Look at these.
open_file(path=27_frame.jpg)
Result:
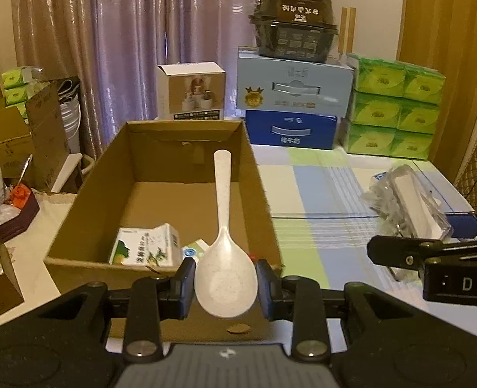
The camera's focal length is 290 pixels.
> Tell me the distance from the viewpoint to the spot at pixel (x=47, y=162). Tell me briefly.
Estimated at 1.039 m.
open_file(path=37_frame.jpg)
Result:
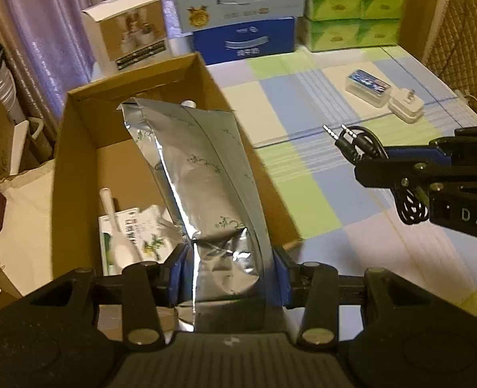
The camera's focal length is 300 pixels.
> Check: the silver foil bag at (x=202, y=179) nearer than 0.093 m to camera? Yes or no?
no
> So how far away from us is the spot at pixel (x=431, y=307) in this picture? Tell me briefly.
0.064 m.
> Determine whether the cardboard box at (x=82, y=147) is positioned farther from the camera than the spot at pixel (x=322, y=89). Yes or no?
no
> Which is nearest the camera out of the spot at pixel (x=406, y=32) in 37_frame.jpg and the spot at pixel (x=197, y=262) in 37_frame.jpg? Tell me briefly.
The spot at pixel (x=197, y=262) in 37_frame.jpg.
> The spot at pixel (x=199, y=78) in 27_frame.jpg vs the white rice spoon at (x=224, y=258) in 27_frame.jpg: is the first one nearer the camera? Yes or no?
no
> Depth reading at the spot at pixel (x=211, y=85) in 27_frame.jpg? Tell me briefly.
It's 0.613 m away.
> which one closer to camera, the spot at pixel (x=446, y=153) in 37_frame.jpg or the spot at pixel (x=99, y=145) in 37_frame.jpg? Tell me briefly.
The spot at pixel (x=446, y=153) in 37_frame.jpg sits closer.
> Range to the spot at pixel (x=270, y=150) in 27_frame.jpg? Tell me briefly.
Looks like 0.699 m.
